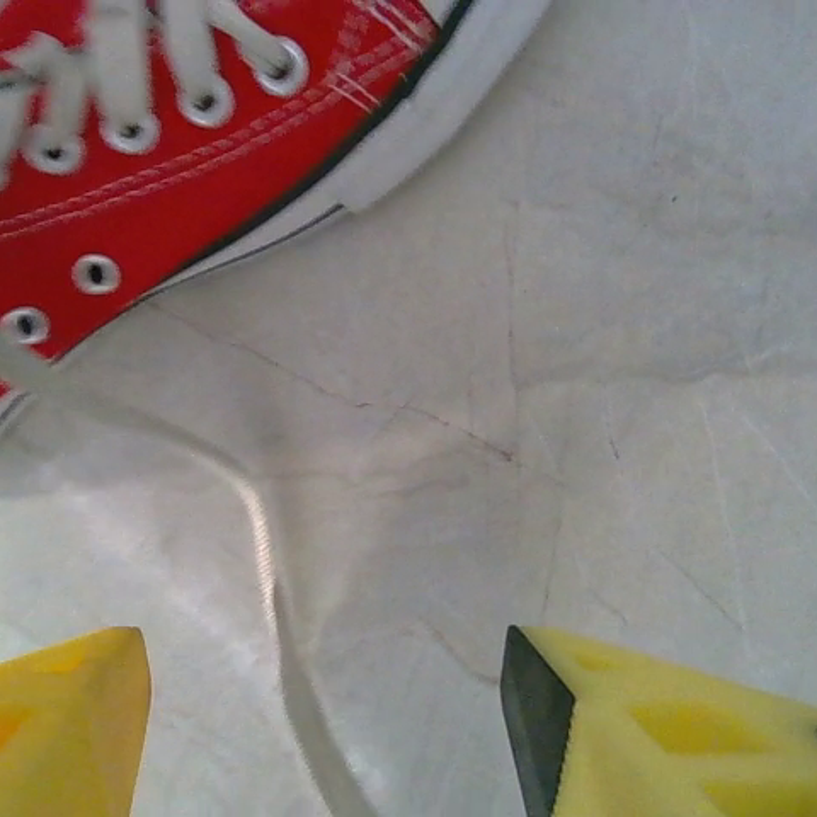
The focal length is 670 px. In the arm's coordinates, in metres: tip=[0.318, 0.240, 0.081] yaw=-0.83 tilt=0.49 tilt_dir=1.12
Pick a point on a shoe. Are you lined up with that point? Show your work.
Shoe: pixel (150, 143)
Where the gripper would land: (381, 552)
Error right in the picture ≈ -0.039 m
Error up in the picture ≈ 0.087 m
Picture right, in the arm's axes = (cos(yaw), sin(yaw)) = (cos(-0.83), sin(-0.83)) = (0.675, -0.738)
Picture up, in the arm's axes = (-sin(yaw), cos(yaw)) = (0.738, 0.675)
Move = error right × picture right + error up × picture up = -0.039 × (0.675, -0.738) + 0.087 × (0.738, 0.675) = (0.038, 0.088) m
Target = tip + move = (0.318, 0.240) + (0.038, 0.088) = (0.356, 0.328) m
Distance to move = √(0.038² + 0.088²) = 0.096 m
Lined up (within 0.02 m)? 0.096 ≥ 0.02, so no
